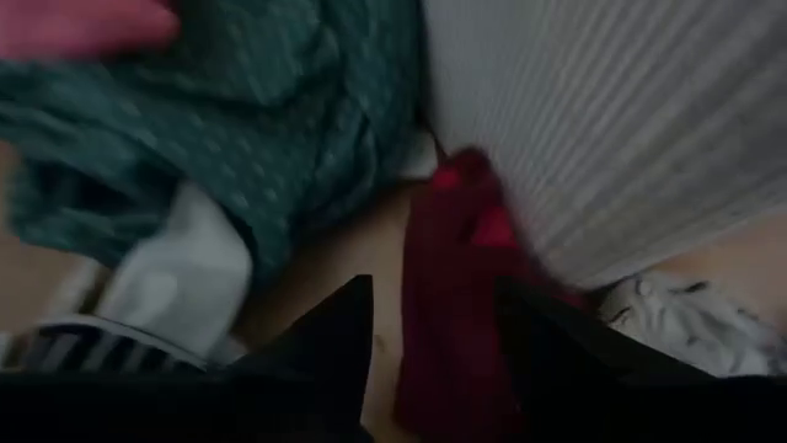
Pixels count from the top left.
Input: Lateral offset, tool tip to the small crumpled dark-red fabric garment seen at column 465, row 289 (cm)? Tell me briefly.
Output: That's 1.4 centimetres to the right.
Input: With 7 centimetres more along my pointing direction, would I still be short of the small crumpled dark-red fabric garment seen at column 465, row 289? Answer yes or no.
Output: No.
